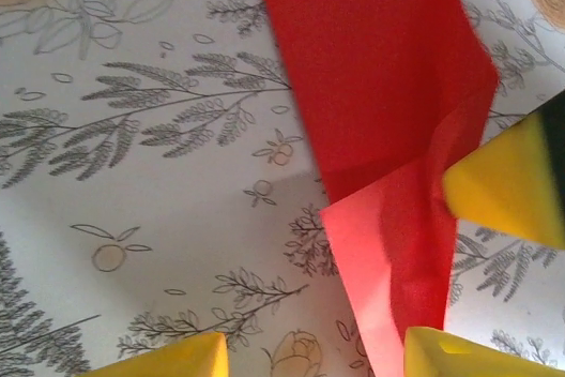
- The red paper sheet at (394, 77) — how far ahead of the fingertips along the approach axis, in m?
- Around 0.107 metres to go.
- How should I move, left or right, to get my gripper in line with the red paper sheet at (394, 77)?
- Right, judging by the image.
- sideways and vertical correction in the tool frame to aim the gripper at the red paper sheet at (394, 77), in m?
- The gripper should go 0.033 metres to the right and 0.042 metres up.
